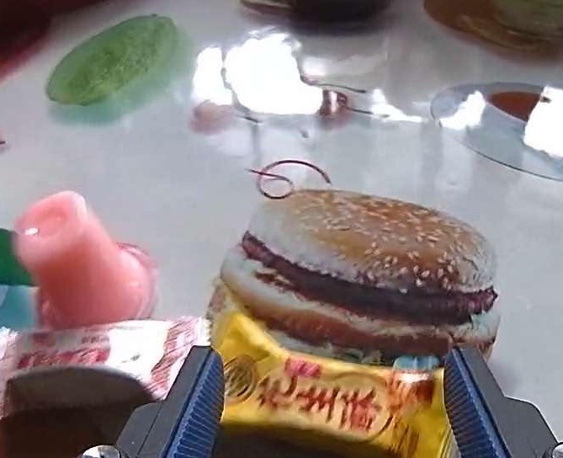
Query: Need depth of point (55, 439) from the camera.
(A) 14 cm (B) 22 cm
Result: A
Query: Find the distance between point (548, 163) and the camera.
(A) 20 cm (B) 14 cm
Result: A
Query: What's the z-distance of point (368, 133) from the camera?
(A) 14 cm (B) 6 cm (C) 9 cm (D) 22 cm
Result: D
